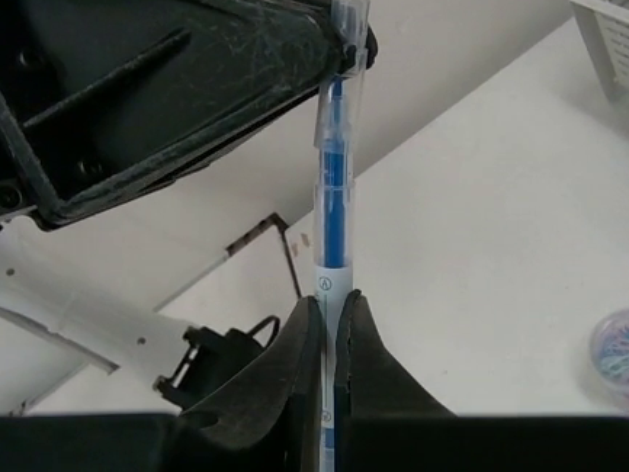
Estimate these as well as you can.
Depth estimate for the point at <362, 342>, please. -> Around 10.7 centimetres.
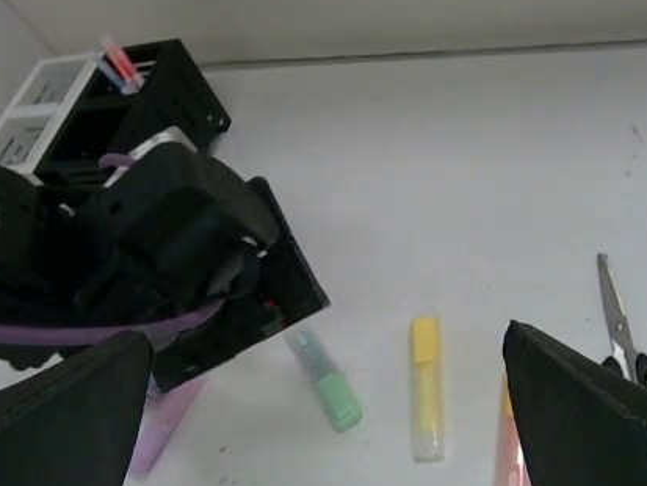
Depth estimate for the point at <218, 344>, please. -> Around 40.7 centimetres.
